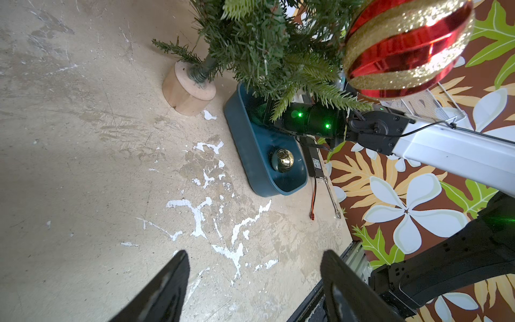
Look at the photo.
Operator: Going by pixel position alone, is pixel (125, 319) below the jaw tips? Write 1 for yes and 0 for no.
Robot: 1.
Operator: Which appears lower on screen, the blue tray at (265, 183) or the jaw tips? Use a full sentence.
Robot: In the camera image, the jaw tips appear lower than the blue tray at (265, 183).
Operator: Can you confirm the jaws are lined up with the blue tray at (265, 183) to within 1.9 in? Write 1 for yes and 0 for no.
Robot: 0
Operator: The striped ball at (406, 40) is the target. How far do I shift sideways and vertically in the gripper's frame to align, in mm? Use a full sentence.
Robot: To line the gripper up with the striped ball at (406, 40) in its own frame, it should move 91 mm right and 99 mm up.
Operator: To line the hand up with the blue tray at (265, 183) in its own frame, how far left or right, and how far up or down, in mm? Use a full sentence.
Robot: Aligning the claw with the blue tray at (265, 183) in the gripper's frame takes 17 mm right and 103 mm down.
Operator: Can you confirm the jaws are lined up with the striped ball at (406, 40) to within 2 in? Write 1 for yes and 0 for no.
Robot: 0
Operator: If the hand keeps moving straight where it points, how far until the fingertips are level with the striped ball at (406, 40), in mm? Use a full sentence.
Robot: Depth-wise, along the approach, the striped ball at (406, 40) lies in front of the fingers by 65 mm.
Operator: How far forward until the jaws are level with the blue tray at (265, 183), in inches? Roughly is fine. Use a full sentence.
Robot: The remaining forward travel before the fingers are even with the blue tray at (265, 183) is 9 in.
